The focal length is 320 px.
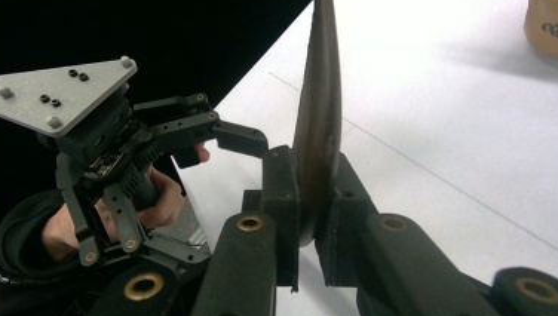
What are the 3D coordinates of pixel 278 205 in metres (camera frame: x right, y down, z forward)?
(0.000, 0.011, 0.077)

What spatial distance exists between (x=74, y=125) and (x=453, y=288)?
8.25 inches

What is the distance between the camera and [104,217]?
201mm

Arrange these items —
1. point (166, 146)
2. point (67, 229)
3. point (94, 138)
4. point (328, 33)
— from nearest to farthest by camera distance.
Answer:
point (328, 33), point (94, 138), point (166, 146), point (67, 229)

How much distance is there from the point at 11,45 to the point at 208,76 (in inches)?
21.57

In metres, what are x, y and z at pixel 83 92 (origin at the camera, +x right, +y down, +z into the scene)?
(-0.114, -0.038, 0.185)

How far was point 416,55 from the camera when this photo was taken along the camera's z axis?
31.3 centimetres

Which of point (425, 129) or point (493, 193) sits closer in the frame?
point (493, 193)

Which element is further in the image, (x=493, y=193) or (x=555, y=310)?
(x=493, y=193)

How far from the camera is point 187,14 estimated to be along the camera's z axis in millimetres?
1004

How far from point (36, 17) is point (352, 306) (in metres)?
1.04

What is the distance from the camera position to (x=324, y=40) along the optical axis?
0.07 metres

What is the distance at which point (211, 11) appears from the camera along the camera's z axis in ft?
3.39

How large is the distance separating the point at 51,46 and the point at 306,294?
99.2 centimetres

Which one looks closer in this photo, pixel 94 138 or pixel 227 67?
pixel 94 138

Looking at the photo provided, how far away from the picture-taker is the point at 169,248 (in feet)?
0.57

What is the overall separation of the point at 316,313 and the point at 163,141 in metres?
0.17

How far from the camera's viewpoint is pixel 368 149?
292 millimetres

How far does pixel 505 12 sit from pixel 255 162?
0.27m

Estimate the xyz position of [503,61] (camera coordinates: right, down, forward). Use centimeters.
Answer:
(17.6, -7.5, 25.4)

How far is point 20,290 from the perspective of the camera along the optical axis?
281 mm

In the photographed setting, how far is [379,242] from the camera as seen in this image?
6.6 centimetres

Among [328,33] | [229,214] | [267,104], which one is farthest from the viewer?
[267,104]
